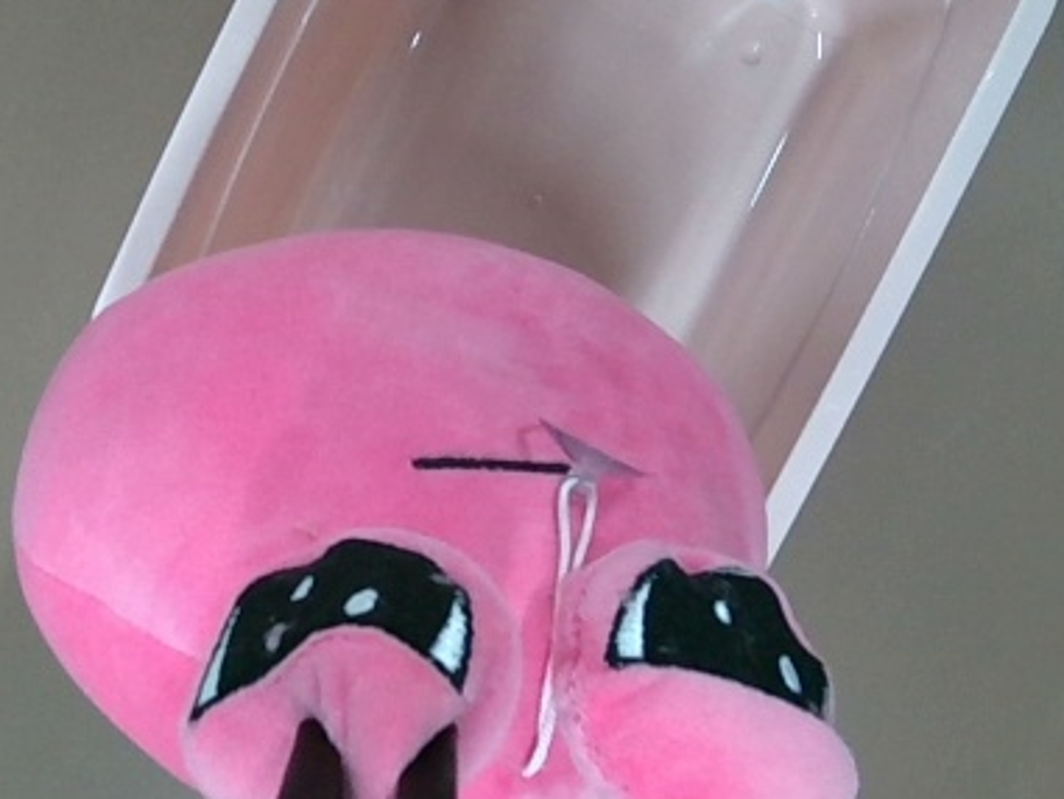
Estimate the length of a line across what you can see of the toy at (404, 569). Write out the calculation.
Actual size ≈ 15.0 cm
Edge pixels: (34, 612), (764, 529)
Size in pixels = √((764 - 34)² + (612 - 529)²) = 735 px
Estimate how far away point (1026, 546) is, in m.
0.500
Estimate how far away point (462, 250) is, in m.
0.243
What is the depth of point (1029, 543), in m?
0.500
